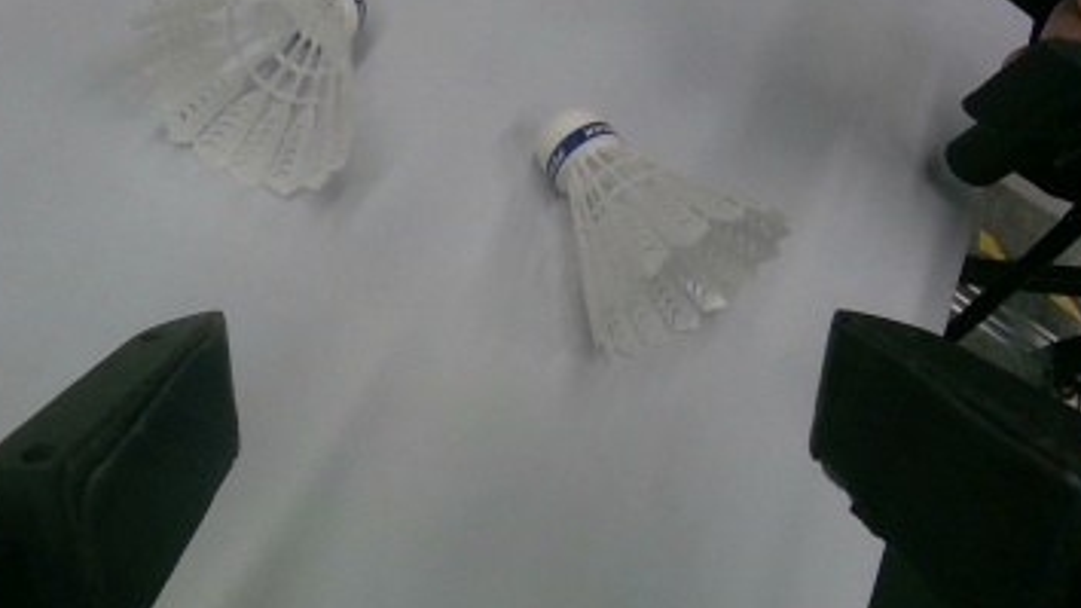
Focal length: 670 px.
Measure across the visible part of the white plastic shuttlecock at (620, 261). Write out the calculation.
Real span ≈ 5.0 cm
Edge pixels: (589, 322), (669, 171)
Apparent span = √((669 - 589)² + (322 - 171)²) = 171 px
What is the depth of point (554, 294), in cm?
21.8
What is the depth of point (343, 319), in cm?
19.6
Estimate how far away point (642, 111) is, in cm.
25.8
